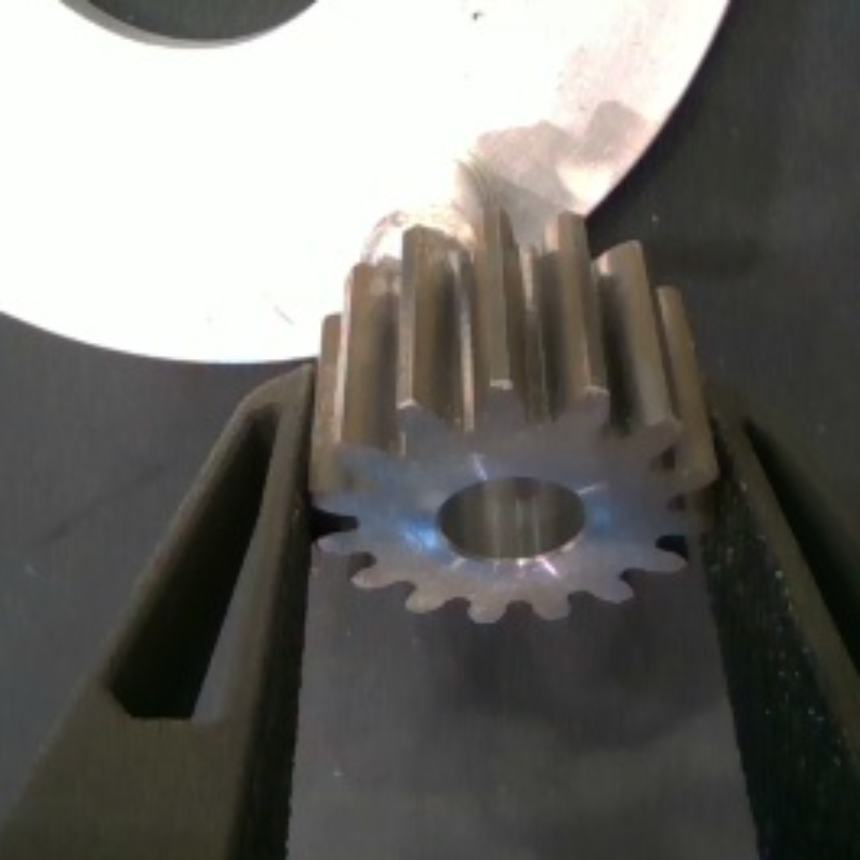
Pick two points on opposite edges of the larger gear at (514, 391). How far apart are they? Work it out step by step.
Physical size: about 4.1 cm
Edges: (514, 241), (514, 602)
Size in pixels = 602 - 241 = 361 px
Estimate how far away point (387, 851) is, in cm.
21.6
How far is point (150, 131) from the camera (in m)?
0.140
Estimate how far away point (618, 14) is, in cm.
13.1
